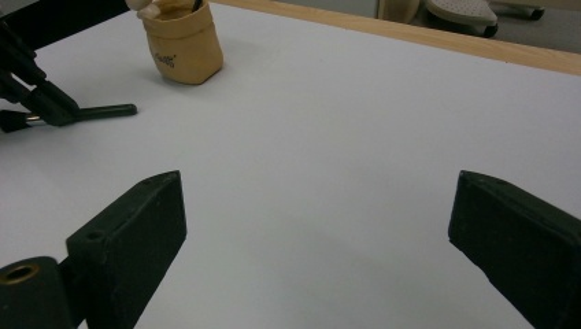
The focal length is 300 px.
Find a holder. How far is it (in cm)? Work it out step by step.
Pixel: (182, 44)
Edges: (149, 49), (215, 30)
Size in pixels = √((215 - 149)² + (49 - 30)²) = 69 px
Real size ≈ 7.7 cm
Depth = focal length × real size / size in pixels = 300 × 7.7 / 69 = 33.5 cm
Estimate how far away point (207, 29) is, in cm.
32.5
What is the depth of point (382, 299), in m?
0.17
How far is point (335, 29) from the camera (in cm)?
42.4
